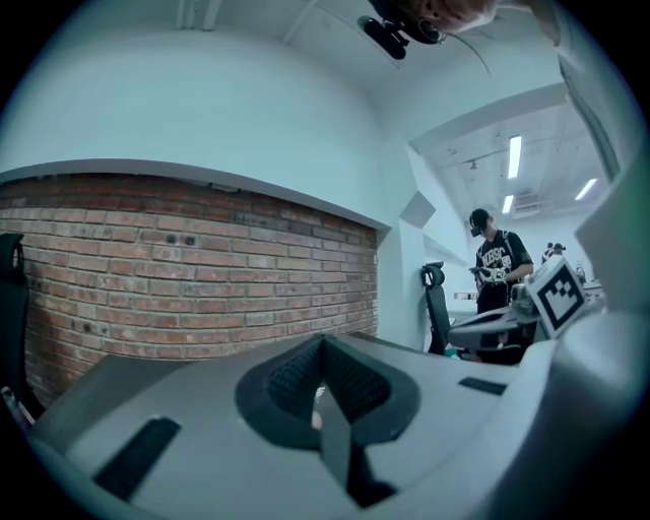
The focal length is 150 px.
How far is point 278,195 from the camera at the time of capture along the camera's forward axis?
1.964ft

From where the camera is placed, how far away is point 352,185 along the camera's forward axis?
0.781m

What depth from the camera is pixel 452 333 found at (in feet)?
0.539

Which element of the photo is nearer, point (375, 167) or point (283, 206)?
point (283, 206)

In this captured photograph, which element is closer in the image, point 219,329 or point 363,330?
point 219,329

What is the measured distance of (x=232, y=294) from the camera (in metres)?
0.521

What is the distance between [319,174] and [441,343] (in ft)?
3.915

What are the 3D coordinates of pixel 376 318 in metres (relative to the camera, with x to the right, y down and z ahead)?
(0.360, 0.399, 0.986)

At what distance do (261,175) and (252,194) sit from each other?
131mm

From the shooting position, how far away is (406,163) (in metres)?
0.859

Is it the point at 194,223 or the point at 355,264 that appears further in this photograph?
the point at 355,264

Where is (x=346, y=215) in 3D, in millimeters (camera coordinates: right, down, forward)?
(125, -243, 808)

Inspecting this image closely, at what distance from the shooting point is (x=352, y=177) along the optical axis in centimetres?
79.2

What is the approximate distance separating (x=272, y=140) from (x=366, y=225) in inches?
29.32

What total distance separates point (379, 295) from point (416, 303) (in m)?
0.280

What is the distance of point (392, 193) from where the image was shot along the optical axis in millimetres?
942

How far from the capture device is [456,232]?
7.881ft

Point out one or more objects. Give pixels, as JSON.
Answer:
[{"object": "person", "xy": [496, 250]}]
